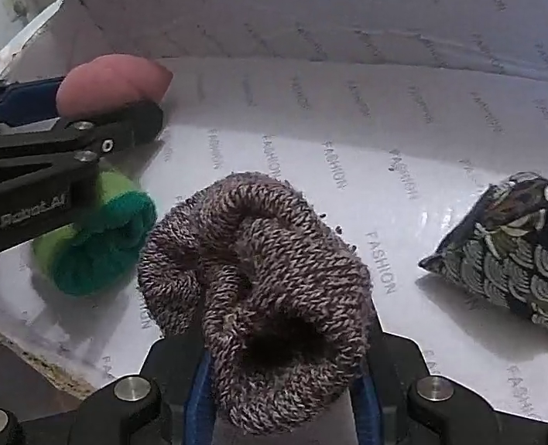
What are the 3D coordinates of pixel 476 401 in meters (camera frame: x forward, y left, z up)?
(0.073, -0.034, -0.032)

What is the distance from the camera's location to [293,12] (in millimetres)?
191

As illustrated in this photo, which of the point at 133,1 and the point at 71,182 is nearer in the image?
the point at 71,182

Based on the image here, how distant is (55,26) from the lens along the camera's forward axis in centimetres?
22.0

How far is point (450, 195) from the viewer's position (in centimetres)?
15.7

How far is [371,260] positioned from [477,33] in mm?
101

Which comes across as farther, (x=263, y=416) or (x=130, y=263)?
(x=130, y=263)

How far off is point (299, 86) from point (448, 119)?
69 mm

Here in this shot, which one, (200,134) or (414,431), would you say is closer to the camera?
(414,431)

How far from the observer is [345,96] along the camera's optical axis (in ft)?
0.646

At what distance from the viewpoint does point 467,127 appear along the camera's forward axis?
172 mm

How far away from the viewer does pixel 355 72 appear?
204 mm

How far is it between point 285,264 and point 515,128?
126 mm

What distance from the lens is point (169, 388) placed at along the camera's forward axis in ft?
0.269

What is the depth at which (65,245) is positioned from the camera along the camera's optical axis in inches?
6.04

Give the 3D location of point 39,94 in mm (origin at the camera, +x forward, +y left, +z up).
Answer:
(192, 107, 56)
